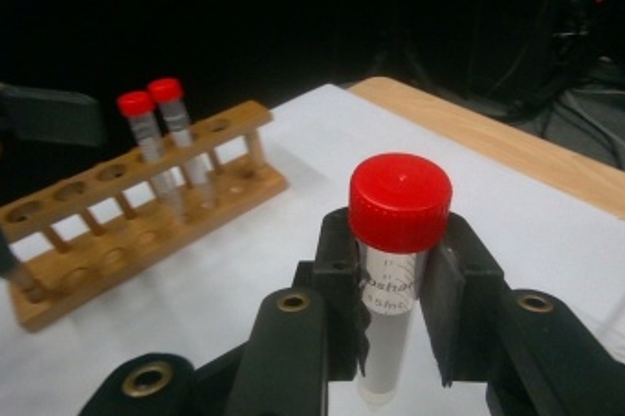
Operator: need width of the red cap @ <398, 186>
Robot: It's about 1.7 cm across.
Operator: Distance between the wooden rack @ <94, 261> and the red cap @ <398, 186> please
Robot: 34.6 cm
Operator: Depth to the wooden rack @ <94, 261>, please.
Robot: Roughly 33.0 cm.
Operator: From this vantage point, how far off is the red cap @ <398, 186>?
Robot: 6.8 cm from the camera.
